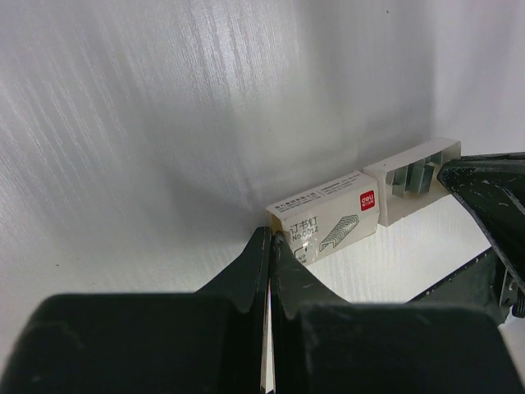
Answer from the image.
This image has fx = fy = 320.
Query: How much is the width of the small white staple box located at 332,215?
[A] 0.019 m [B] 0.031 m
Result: [B] 0.031 m
